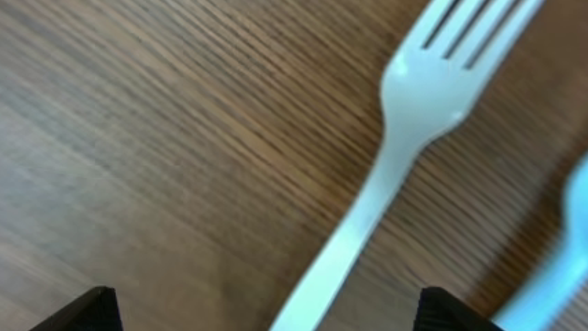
How much distance separates the camera from the spot at pixel (327, 306)?
Looks like 16cm.
At what distance from the camera does the spot at pixel (490, 58) appear?
That's 13cm.
Give the depth of the spot at pixel (412, 316) relative to the camera.
16cm or so.
For this image, determine the depth of the spot at pixel (95, 141).
Estimated at 14cm.
How far would I have to move to get from the spot at pixel (490, 58) to the spot at pixel (190, 219) in a straight line?
Roughly 11cm.
what is distance of the spot at pixel (251, 204) to the camera
15cm.
What distance is the spot at pixel (464, 286) from the camera at?
The spot at pixel (464, 286) sits about 16cm away.
At what distance from the camera does the spot at pixel (190, 219) appear?
Approximately 15cm.
